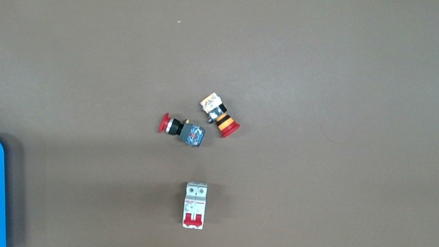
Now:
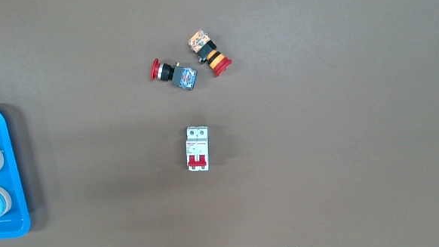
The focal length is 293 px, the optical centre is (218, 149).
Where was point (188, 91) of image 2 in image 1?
[194, 148]
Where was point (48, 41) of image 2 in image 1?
[64, 80]
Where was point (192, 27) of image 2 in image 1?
[206, 88]
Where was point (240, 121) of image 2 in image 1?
[239, 183]
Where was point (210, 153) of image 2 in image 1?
[206, 211]
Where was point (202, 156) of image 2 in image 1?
[199, 216]
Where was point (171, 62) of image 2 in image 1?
[181, 118]
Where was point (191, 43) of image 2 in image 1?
[203, 103]
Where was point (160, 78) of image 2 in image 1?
[168, 132]
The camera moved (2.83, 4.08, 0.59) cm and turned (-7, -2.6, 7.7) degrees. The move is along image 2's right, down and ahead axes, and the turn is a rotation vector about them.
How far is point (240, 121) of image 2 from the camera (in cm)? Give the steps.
Same point in image 1: (239, 183)
Lens distortion: small
Corrected for the turn = (239, 183) rotated by (7, 2.6, -7.7) degrees = (254, 143)
Parallax in y = 143 - 121 = 22 px
Pixels from centre = 143 - 149 = -6 px
Depth = (focal length * move down - pixels from centre * move ahead) / parallax = (293 * 4.08 - (-6) * 0.59) / 22 = (1195.44 - (-3.54)) / 22 = 1198.98 / 22 = 54.5 cm
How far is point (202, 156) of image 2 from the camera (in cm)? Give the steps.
Same point in image 1: (199, 216)
Lens distortion: small
Corrected for the turn = (199, 216) rotated by (7, 2.6, -7.7) degrees = (219, 180)
Parallax in y = 180 - 156 = 24 px
Pixels from centre = 180 - 149 = 31 px
Depth = (focal length * move down - pixels from centre * move ahead) / parallax = (293 * 4.08 - 31 * 0.59) / 24 = (1195.44 - 18.29) / 24 = 1177.15 / 24 = 49.0 cm
